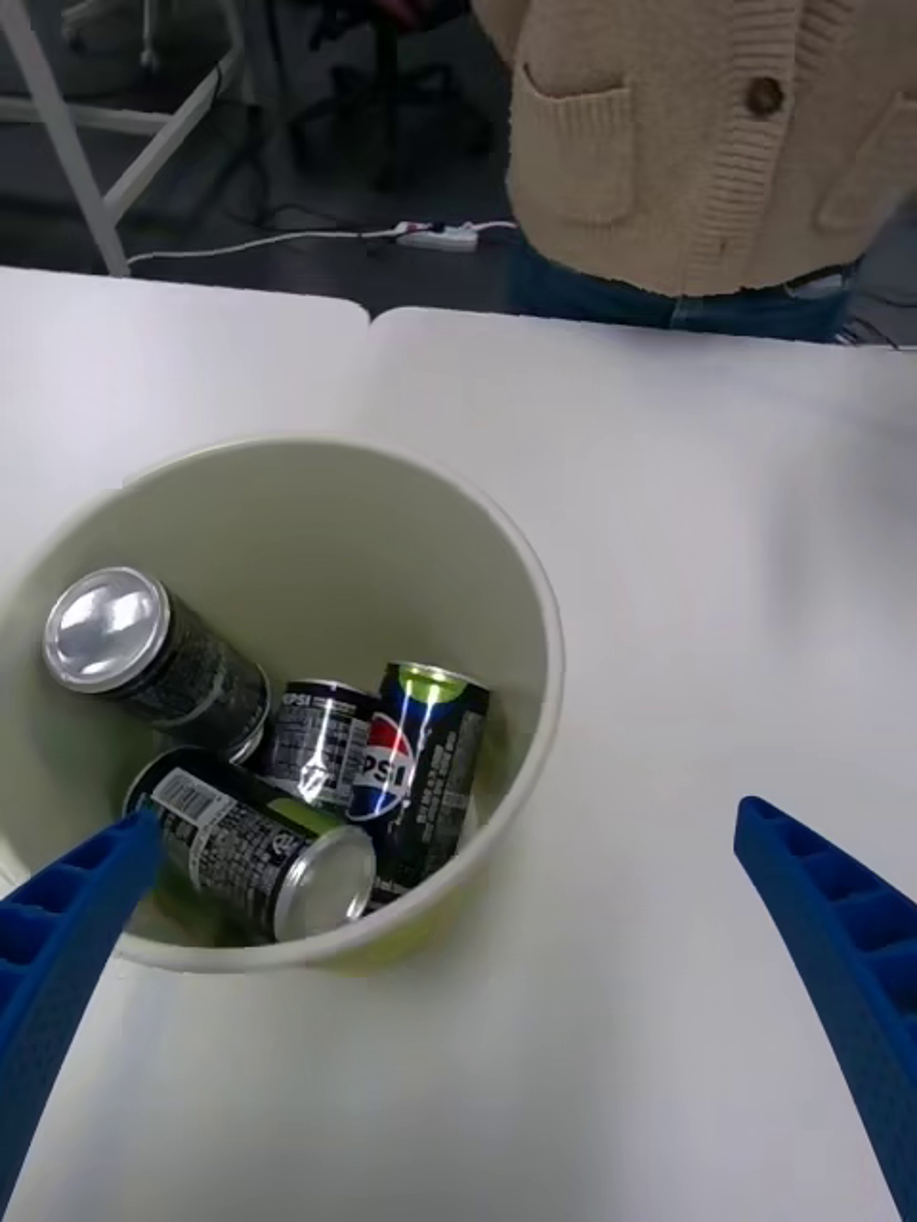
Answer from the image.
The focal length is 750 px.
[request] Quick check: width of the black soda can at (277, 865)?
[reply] Around 4.6 centimetres across.
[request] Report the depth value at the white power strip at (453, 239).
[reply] The white power strip at (453, 239) sits about 212.9 centimetres away.
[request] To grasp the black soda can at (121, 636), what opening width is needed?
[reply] Close to 4.8 centimetres.
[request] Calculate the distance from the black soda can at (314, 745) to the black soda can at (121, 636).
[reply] Roughly 10.0 centimetres.
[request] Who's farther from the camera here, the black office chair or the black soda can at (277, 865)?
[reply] The black office chair, it's more distant.
